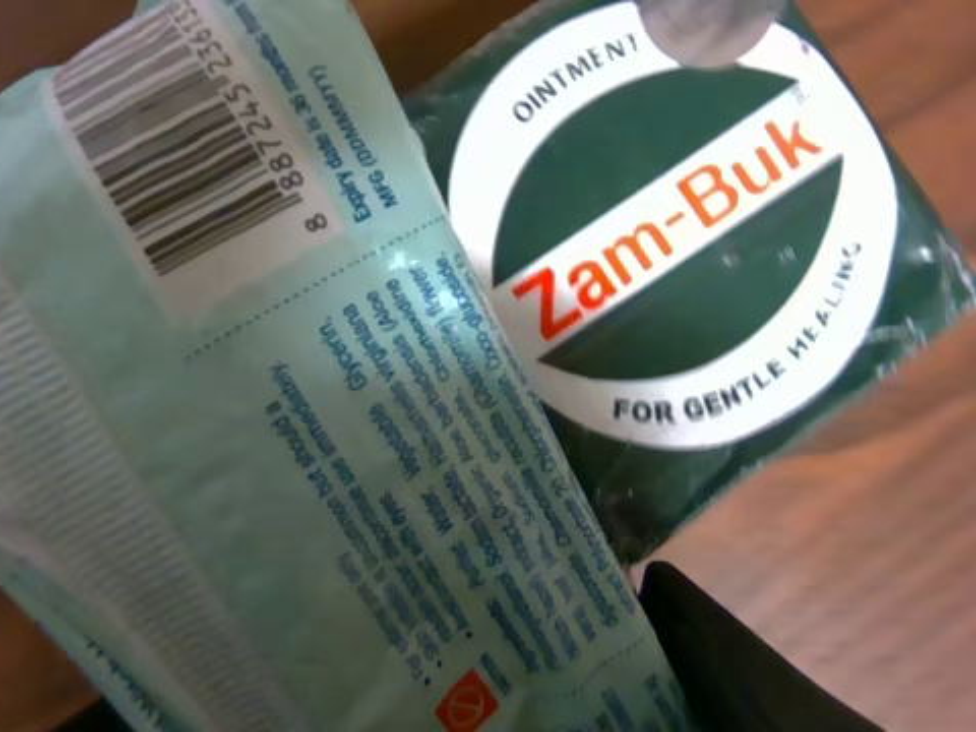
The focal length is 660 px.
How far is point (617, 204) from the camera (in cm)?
7.6
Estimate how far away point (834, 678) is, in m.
0.10
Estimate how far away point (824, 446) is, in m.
0.11
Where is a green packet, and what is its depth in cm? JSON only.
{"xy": [712, 247], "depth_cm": 7.7}
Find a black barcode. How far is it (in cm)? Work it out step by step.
Position in the image: (179, 165)
Endpoints: (99, 183), (226, 106)
Span in the image = sqrt((226 - 99)^2 + (183 - 106)^2) = 149 px
True span: about 1.3 cm
Depth = focal length * true span / span in the image = 660 * 1.3 / 149 = 5.8 cm
